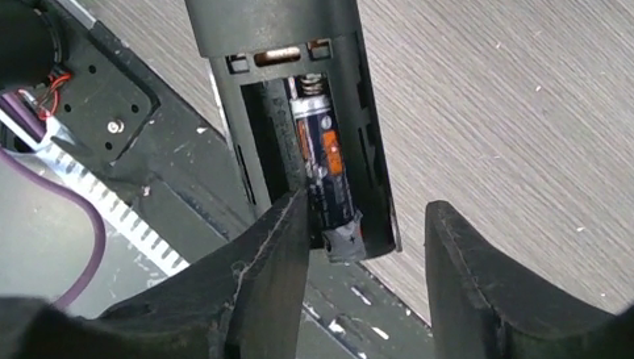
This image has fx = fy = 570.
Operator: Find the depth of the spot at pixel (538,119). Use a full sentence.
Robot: The picture puts the spot at pixel (538,119) at a depth of 32.7 centimetres.
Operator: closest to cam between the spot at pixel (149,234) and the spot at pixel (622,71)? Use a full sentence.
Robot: The spot at pixel (149,234) and the spot at pixel (622,71) differ in depth, and the closer of them is the spot at pixel (622,71).
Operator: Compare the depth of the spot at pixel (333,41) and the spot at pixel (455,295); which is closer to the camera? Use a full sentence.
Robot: Measured from the camera, the closer of the spot at pixel (333,41) and the spot at pixel (455,295) is the spot at pixel (455,295).
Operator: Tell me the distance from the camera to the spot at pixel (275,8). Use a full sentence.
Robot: In this image, the depth of the spot at pixel (275,8) is roughly 12.7 centimetres.
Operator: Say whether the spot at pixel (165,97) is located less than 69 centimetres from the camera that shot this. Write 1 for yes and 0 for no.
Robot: 1
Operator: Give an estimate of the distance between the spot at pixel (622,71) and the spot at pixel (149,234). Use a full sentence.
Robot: A string stretched from the spot at pixel (622,71) to the spot at pixel (149,234) would measure 35.5 centimetres.
